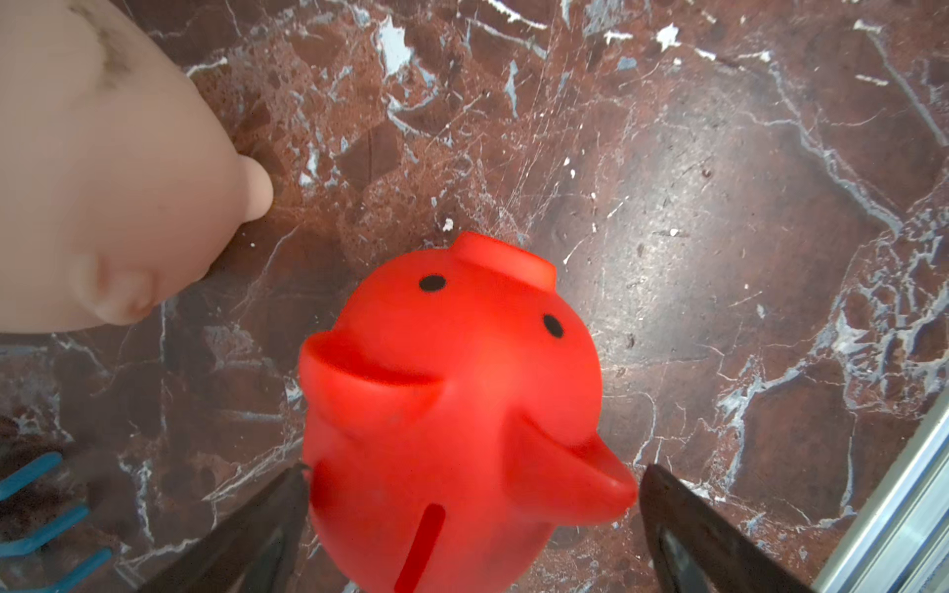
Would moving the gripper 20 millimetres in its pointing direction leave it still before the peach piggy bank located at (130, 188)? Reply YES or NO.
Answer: YES
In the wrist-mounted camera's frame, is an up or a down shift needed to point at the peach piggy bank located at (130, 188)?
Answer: Move the hand up.
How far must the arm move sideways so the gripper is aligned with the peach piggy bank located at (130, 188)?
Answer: It's 100 millimetres left.
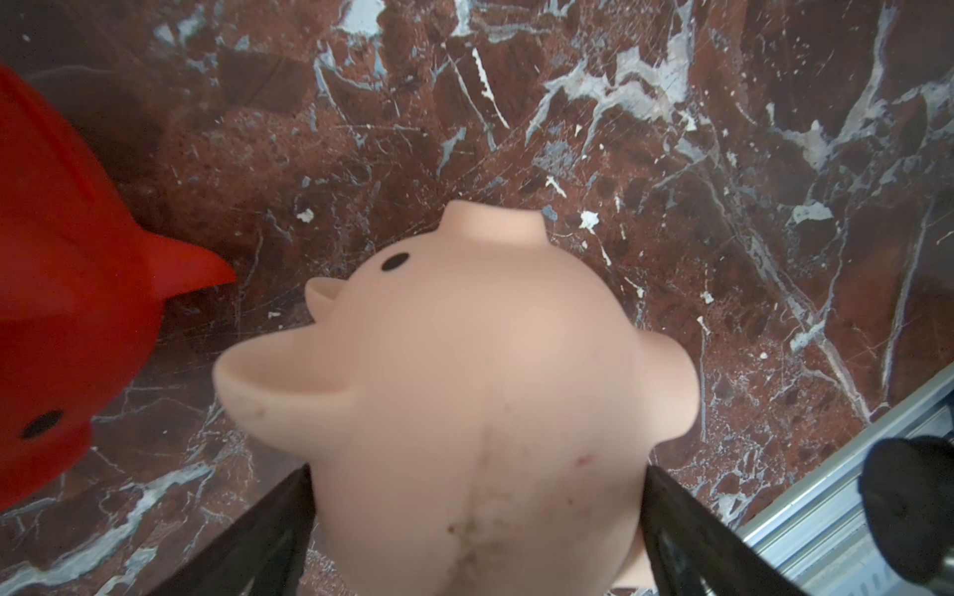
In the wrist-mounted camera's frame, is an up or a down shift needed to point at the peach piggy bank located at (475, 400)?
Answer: Move the hand up.
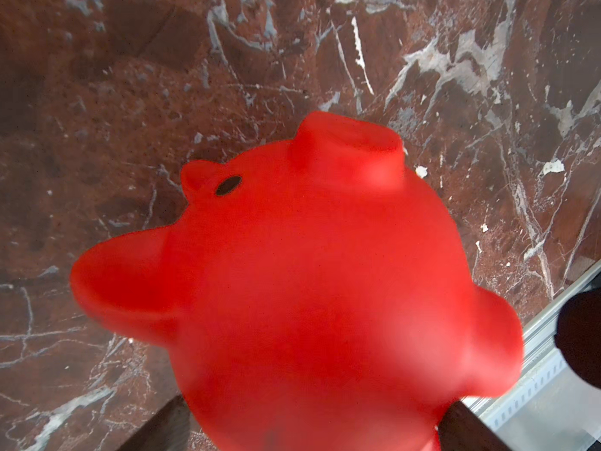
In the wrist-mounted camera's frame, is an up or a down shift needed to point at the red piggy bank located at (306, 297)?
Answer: Move the hand up.
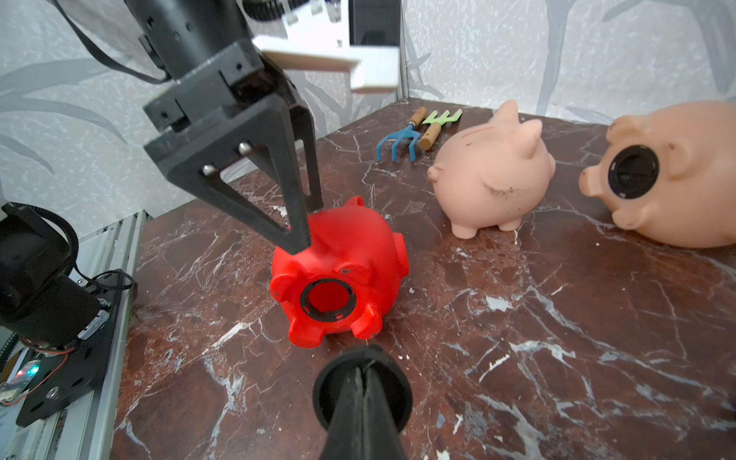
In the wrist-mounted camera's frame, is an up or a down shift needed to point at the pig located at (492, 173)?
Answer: Move the hand up.
